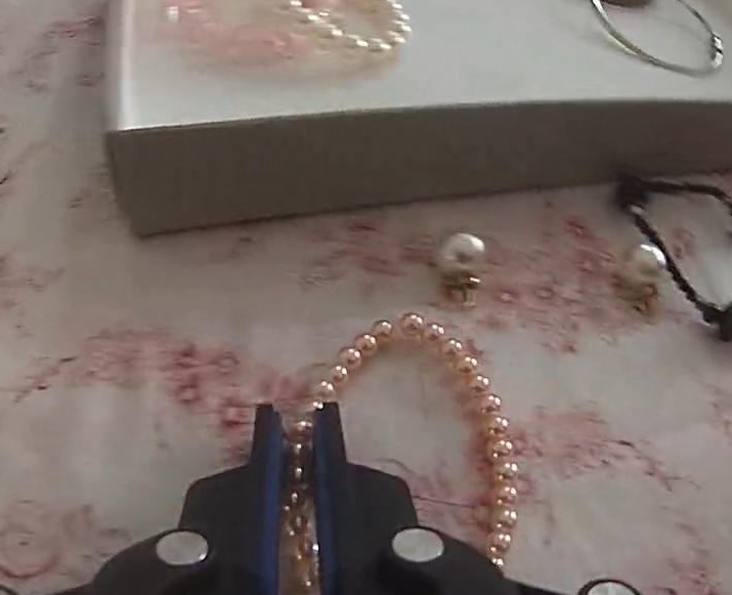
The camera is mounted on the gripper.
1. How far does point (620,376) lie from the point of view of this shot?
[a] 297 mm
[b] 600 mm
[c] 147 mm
c
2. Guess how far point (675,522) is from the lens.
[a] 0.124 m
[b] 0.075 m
a
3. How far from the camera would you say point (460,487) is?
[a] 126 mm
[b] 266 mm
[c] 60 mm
a
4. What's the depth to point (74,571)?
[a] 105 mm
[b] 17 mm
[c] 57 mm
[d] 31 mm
a
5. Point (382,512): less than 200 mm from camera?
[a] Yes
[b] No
a
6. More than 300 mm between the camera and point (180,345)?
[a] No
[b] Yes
a
